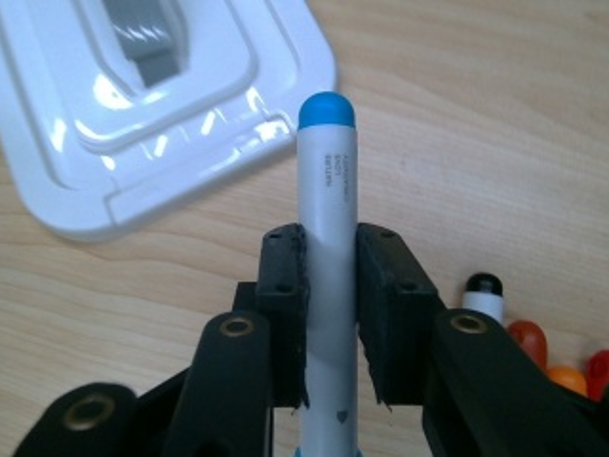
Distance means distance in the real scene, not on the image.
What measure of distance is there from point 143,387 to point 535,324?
0.17 m

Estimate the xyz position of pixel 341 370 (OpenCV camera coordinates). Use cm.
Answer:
(0.8, 3.1, 9.0)

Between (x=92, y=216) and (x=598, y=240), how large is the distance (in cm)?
22.8

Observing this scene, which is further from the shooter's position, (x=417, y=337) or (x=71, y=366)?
(x=71, y=366)

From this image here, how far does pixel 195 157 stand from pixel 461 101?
133 millimetres

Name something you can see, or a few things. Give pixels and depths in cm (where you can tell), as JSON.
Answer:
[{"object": "lid", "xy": [82, 143], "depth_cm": 20.1}, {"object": "blue cap", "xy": [326, 111]}]

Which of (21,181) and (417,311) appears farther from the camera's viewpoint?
(21,181)

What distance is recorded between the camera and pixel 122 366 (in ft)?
0.60

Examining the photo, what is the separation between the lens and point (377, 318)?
0.08m

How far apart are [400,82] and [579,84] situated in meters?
0.09

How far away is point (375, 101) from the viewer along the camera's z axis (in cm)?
20.7

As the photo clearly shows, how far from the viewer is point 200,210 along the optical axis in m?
0.20

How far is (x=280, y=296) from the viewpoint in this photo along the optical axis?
0.237ft

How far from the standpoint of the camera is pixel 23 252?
0.650ft

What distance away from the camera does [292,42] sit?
206 mm

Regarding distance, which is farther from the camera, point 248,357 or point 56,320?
point 56,320

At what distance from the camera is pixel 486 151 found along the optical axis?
0.648 feet

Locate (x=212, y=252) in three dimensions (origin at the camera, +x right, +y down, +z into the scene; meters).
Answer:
(-0.043, 0.011, 0.193)
